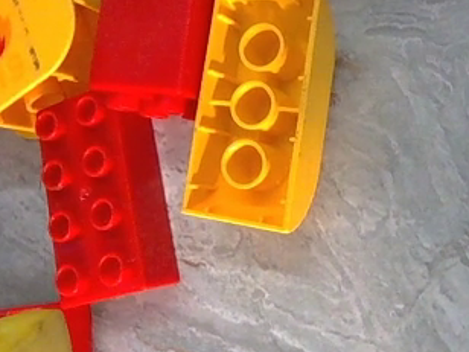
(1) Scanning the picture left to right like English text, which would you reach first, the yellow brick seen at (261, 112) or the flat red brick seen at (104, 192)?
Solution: the flat red brick
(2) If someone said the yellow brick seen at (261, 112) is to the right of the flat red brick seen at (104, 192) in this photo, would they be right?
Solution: yes
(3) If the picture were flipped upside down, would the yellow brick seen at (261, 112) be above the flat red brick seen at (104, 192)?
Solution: no
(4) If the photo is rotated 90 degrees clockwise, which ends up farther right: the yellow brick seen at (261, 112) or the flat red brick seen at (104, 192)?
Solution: the yellow brick
